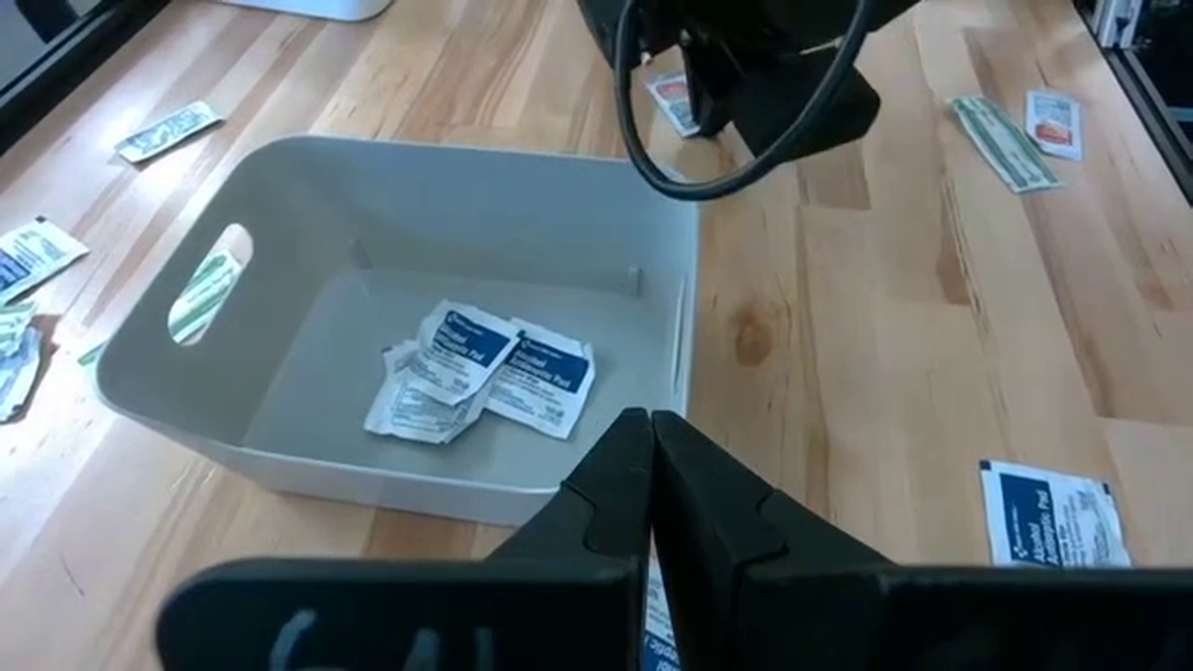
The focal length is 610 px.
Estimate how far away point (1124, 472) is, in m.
0.256
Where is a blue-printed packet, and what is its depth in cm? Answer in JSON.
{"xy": [1054, 528], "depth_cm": 24.2}
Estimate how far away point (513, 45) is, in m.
0.451
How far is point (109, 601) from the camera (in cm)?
23.1
